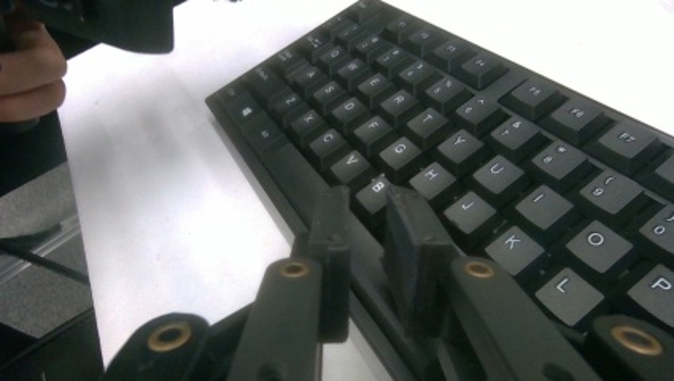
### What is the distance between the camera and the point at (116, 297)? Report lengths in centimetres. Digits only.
16.1

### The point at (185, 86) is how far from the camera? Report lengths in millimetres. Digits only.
250

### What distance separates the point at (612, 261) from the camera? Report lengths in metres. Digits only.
0.101

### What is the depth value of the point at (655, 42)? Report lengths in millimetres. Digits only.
174

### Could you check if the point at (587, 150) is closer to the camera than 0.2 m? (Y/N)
Y.

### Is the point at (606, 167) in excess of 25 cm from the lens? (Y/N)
N.

